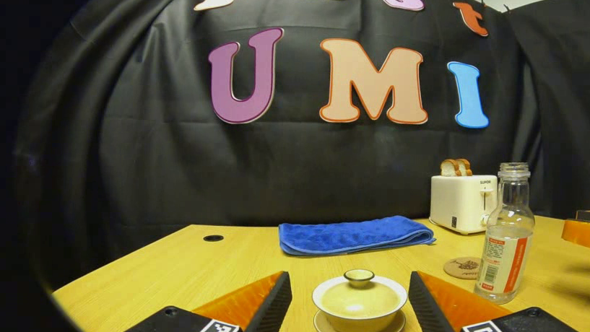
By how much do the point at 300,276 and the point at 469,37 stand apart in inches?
43.69

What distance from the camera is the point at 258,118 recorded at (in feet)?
2.249

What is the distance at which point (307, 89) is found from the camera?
0.672 meters

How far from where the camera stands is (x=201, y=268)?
0.359 m

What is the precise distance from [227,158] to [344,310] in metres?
0.622

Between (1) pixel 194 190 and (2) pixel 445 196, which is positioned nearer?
(2) pixel 445 196

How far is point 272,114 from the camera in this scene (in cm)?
68.5

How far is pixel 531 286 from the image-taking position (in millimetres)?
143

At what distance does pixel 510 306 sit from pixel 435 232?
39.8cm

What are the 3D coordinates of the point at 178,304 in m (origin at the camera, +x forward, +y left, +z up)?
(0.225, 0.171, -0.197)

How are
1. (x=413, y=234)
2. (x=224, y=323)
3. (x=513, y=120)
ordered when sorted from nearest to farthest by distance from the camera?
1. (x=224, y=323)
2. (x=413, y=234)
3. (x=513, y=120)

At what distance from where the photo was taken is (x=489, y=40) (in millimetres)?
596

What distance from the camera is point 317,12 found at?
2.214ft

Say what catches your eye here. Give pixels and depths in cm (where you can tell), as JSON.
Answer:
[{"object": "little knob", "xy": [359, 275]}, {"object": "teacup", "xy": [359, 305], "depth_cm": 15.5}, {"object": "bench", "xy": [179, 265], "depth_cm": 36.3}]

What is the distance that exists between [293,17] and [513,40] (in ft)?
3.391

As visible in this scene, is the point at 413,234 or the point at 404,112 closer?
the point at 413,234

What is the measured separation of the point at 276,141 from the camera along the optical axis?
2.249 feet

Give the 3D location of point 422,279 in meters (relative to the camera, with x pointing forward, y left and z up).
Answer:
(0.111, -0.075, -0.081)
